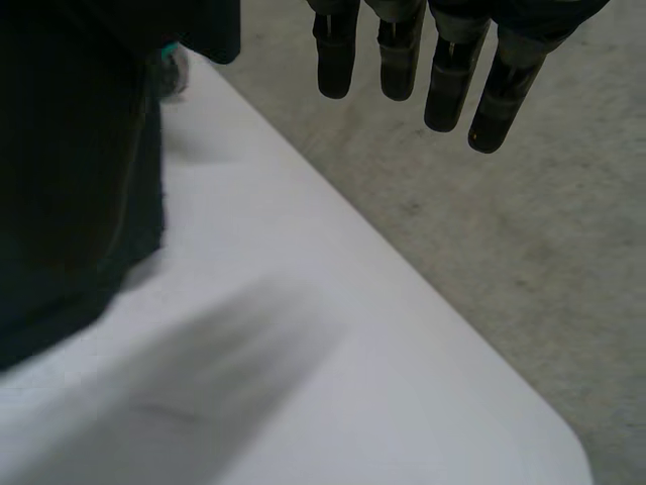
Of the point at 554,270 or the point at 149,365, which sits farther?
the point at 554,270

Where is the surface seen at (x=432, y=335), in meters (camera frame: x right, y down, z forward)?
(0.153, 0.131, 0.538)

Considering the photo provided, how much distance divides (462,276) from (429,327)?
0.145m

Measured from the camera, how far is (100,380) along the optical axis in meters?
0.229

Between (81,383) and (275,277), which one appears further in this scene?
(275,277)

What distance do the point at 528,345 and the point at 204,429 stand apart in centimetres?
55.7

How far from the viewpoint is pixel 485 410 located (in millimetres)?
482

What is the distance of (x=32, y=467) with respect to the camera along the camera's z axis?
18.5 centimetres

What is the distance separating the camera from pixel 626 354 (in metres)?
0.571

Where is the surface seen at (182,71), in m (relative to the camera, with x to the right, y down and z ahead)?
(-0.188, -0.229, 0.540)

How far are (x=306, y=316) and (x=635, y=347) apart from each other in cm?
50.3

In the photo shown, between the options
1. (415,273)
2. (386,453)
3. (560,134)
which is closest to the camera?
(386,453)

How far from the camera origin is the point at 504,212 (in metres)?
0.605

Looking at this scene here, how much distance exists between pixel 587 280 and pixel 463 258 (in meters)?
0.175

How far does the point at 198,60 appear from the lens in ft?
2.485

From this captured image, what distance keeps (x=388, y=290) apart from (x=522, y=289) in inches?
9.04

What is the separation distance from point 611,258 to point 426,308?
0.875 ft

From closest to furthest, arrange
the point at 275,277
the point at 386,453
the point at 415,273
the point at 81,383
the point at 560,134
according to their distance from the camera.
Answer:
1. the point at 81,383
2. the point at 386,453
3. the point at 275,277
4. the point at 560,134
5. the point at 415,273

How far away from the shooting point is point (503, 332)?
2.104 feet

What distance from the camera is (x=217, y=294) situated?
337 millimetres

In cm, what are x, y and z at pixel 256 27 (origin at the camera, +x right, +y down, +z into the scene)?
(-11.5, -38.7, 72.4)

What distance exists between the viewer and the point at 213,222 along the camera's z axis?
40.2 centimetres

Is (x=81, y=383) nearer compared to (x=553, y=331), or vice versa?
(x=81, y=383)
